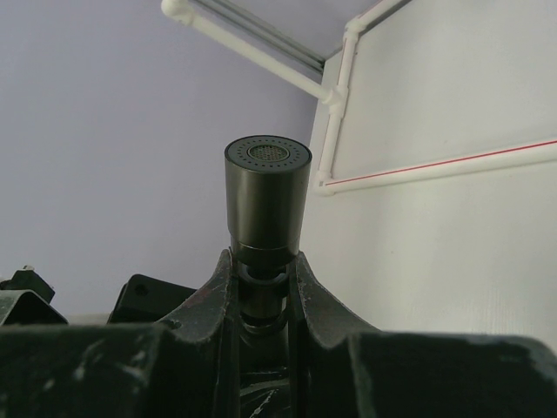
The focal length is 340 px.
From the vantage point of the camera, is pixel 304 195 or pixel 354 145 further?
pixel 354 145

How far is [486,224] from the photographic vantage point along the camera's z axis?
403 mm

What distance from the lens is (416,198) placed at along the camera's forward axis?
50.1 centimetres

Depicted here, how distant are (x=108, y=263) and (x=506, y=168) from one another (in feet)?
2.189

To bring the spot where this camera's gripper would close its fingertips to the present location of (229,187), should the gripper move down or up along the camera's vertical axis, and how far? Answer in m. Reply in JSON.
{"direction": "up", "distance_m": 0.028}

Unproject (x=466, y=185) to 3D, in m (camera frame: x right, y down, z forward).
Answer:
(0.244, -0.034, 0.438)

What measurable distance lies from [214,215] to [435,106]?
0.485 m

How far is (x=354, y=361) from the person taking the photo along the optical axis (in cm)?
3.7

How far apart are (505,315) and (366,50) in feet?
1.904

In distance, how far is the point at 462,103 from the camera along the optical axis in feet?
1.579

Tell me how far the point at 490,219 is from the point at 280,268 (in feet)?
1.222

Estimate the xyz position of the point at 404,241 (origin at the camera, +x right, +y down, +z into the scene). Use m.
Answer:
(0.185, 0.044, 0.500)

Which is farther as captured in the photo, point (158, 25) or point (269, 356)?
point (158, 25)

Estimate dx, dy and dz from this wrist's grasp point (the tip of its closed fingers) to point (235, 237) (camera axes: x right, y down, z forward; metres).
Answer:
(-0.011, -0.011, -0.028)

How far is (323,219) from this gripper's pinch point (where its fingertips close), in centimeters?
54.5

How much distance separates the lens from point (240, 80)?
812mm

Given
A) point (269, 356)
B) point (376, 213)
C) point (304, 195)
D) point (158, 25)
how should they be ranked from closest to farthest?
point (304, 195) < point (269, 356) < point (376, 213) < point (158, 25)

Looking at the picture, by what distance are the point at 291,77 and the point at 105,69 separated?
36.7cm

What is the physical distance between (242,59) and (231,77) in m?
0.057

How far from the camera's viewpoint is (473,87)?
47.1 cm

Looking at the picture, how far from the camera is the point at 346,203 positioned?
636 millimetres

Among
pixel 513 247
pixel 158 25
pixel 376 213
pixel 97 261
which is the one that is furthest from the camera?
pixel 158 25

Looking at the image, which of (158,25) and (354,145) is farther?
(158,25)

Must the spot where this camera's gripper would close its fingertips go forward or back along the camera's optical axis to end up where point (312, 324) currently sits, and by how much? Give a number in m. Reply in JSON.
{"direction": "back", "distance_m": 0.075}

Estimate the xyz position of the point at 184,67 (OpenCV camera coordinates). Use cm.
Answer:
(-20.8, -31.7, 74.6)

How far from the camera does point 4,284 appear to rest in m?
0.167

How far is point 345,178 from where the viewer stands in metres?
0.627
